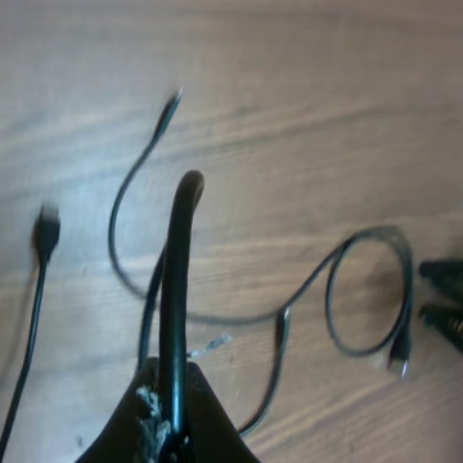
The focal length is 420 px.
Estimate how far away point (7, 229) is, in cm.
30.9
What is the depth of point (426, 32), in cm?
46.3
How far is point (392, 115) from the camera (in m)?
0.44
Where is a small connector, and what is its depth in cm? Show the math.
Position in the image: (48, 225)
Endpoints: (41, 264), (50, 205)
Span in the image = sqrt((50 - 41)^2 + (264 - 205)^2) = 60 px
Real span: about 4.5 cm
Depth = focal length * real span / span in the image = 420 * 4.5 / 60 = 31.5 cm
